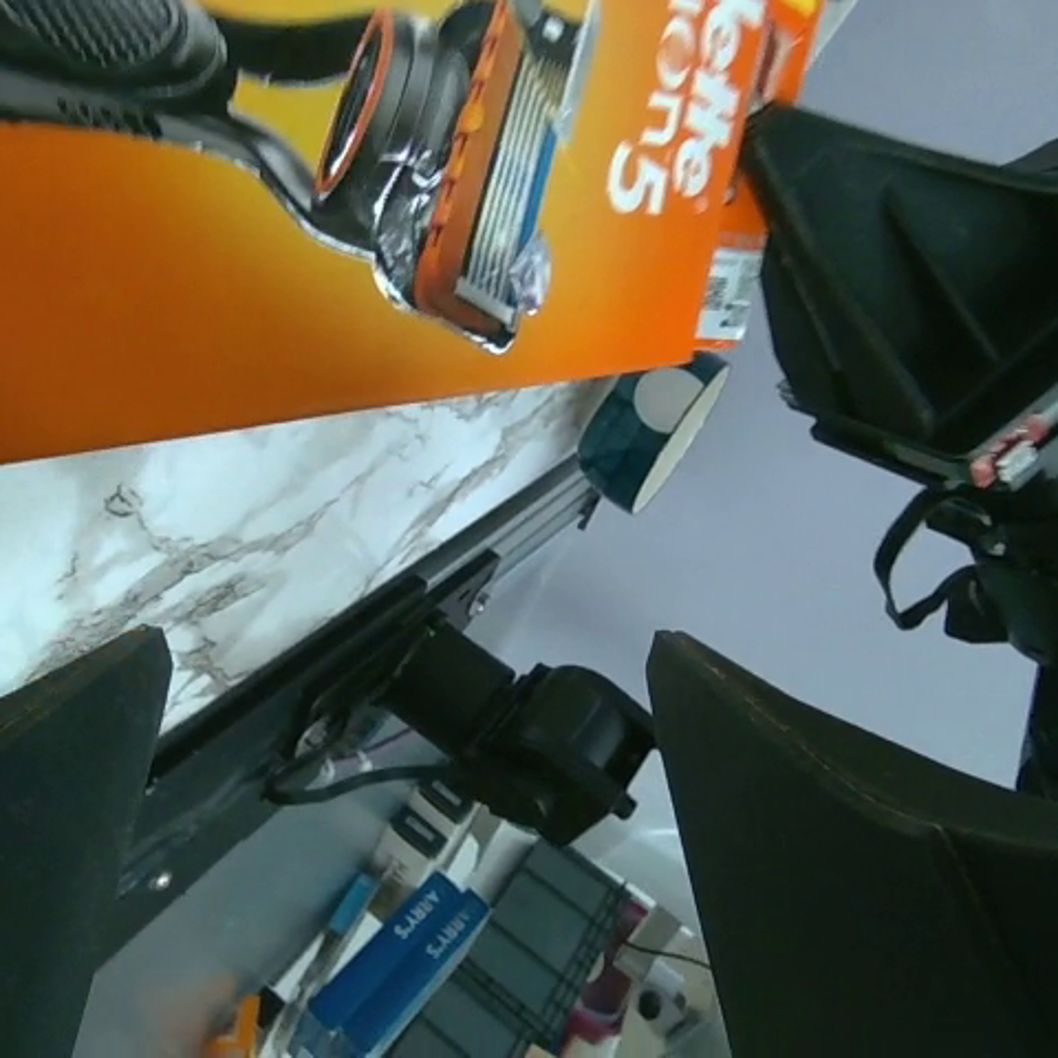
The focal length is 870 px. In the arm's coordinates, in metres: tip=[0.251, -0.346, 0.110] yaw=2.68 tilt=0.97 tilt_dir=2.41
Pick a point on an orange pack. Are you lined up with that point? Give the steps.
Orange pack: at (42, 225)
Spot straight below the gripper: (36, 395)
Offset right in the image ≈ -0.007 m
Offset up in the image ≈ 0.079 m
Image right, in the arm's axes = (cos(yaw), sin(yaw)) = (cos(2.68), sin(2.68)) = (-0.895, 0.445)
Image up, in the arm's axes = (-sin(yaw), cos(yaw)) = (-0.445, -0.895)
Move = offset right × image right + offset up × image up = -0.007 × (-0.895, 0.445) + 0.079 × (-0.445, -0.895) = (-0.029, -0.074) m
Goal = tip + move = (0.251, -0.346) + (-0.029, -0.074) = (0.222, -0.420) m
Distance to move = √((-0.029)² + (-0.074)²) = 0.079 m
Lined up (within 0.02 m)? 0.079 ≥ 0.02, so no
